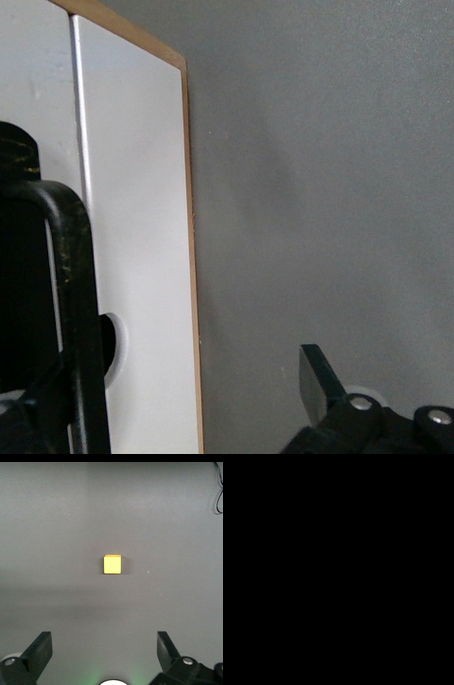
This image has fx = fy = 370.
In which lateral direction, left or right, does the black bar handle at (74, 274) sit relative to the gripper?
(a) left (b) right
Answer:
a
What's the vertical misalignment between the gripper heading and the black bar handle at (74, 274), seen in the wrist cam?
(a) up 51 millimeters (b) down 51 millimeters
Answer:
a
